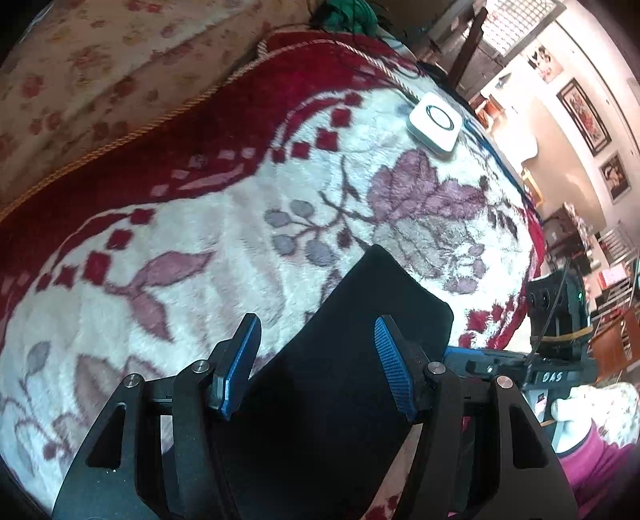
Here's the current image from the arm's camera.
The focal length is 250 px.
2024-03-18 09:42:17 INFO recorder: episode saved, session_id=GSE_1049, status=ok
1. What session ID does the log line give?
The session ID is GSE_1049.
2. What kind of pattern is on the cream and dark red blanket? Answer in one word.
Floral
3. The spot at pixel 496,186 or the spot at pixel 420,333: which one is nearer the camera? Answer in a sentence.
Depth-wise, of the spot at pixel 496,186 and the spot at pixel 420,333, the nearer is the spot at pixel 420,333.
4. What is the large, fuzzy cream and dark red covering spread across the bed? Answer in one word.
Blanket
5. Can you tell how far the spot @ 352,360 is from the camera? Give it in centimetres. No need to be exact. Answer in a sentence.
In this image, the depth of the spot @ 352,360 is roughly 15 centimetres.
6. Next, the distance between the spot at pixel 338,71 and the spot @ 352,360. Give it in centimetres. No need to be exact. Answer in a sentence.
The 3D distance between the spot at pixel 338,71 and the spot @ 352,360 comes to 32 centimetres.
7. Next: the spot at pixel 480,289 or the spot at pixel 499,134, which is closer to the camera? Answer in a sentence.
From the camera's viewpoint, the closer of the spot at pixel 480,289 and the spot at pixel 499,134 is the spot at pixel 480,289.
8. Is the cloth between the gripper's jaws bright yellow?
No, the cloth between the jaws is black.
